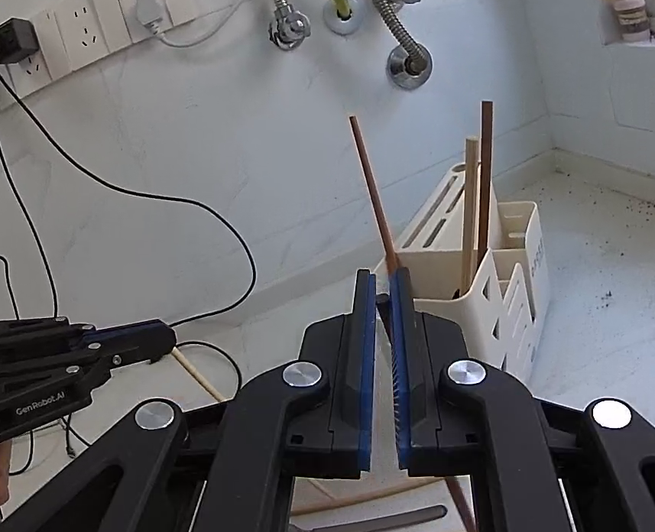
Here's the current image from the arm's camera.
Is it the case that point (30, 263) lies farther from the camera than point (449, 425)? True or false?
True.
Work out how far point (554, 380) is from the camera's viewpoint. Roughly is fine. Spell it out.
Three hundred seventy-eight millimetres.
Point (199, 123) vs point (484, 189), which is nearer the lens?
Point (484, 189).
